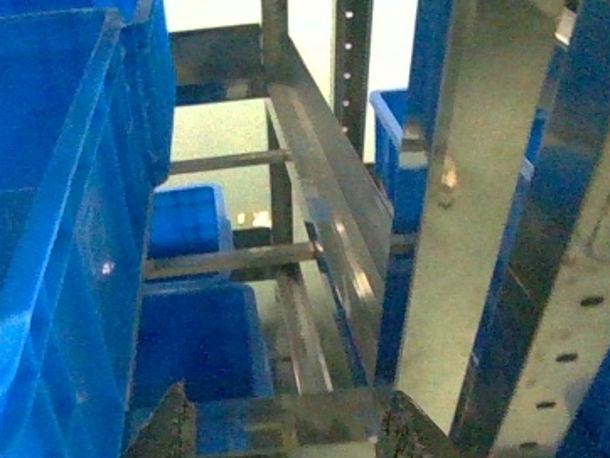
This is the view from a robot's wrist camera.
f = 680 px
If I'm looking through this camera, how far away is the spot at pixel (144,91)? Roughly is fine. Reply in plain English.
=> Depth: 24 inches.
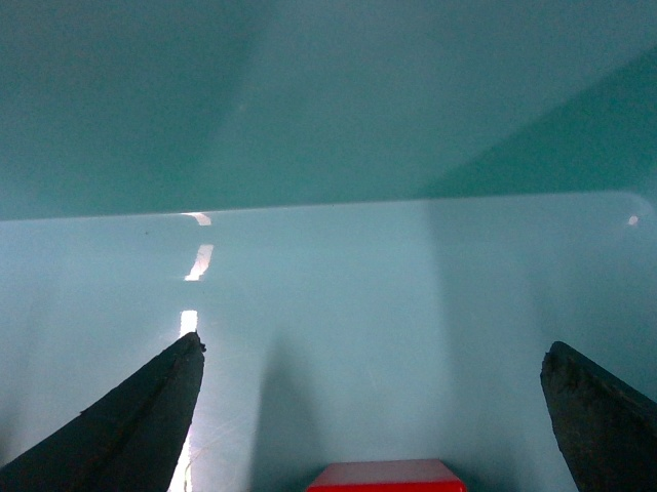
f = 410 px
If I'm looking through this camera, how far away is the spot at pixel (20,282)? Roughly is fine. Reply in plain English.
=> Depth: 6 inches.
